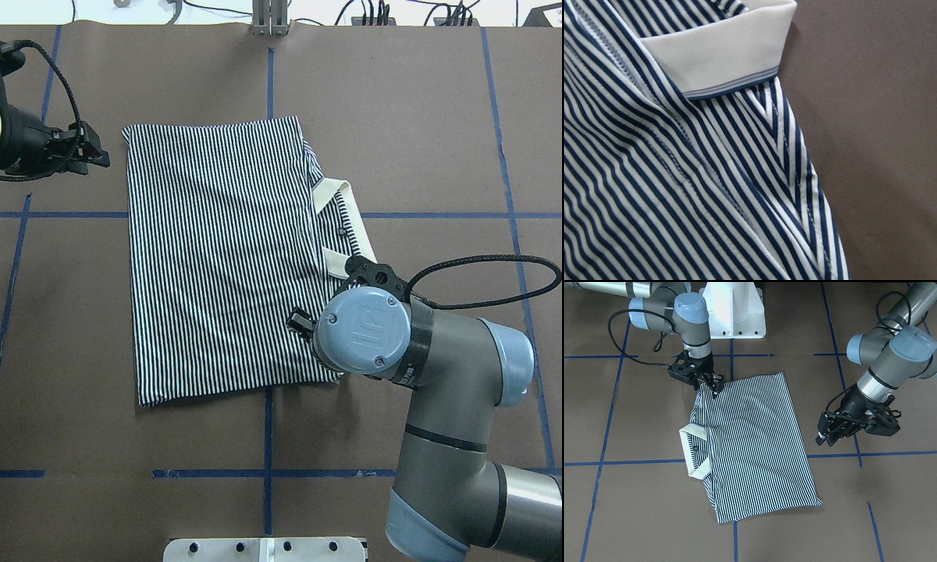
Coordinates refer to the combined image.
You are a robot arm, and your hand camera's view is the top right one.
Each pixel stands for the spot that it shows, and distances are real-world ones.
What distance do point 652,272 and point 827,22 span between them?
0.167 m

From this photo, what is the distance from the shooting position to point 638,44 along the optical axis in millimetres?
185

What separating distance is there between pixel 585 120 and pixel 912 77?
18.3 cm

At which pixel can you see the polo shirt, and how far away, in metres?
[640,192], 0.179 metres

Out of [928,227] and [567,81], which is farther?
[567,81]

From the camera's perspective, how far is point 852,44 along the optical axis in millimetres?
177

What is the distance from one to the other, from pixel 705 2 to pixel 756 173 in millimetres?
104

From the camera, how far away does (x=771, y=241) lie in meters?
0.166

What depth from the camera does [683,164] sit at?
180 mm

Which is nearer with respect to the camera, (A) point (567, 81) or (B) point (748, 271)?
(B) point (748, 271)

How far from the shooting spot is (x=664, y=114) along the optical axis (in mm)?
181

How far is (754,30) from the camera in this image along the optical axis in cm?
17.9

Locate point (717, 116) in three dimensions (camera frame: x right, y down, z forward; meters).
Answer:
(-0.019, -0.013, 0.181)

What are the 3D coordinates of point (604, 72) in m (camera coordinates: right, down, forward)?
(-0.080, -0.037, 0.180)

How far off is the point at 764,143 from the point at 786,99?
0.027 m

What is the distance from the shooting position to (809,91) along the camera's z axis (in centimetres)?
17.7

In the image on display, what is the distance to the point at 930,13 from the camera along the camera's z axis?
0.172 m
